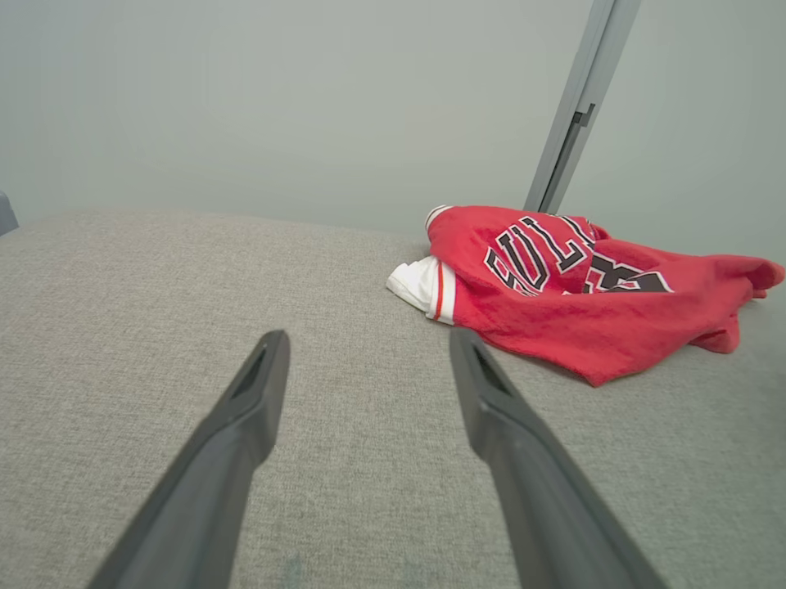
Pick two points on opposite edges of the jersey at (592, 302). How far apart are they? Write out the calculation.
Physical size ≈ 26.2 cm
Opposite edges: (417, 262), (738, 336)
Apparent size = √((738 − 417)² + (336 − 262)²) = 329 px
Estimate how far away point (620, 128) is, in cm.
65.9
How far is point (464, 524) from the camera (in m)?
0.177
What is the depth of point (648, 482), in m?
0.203
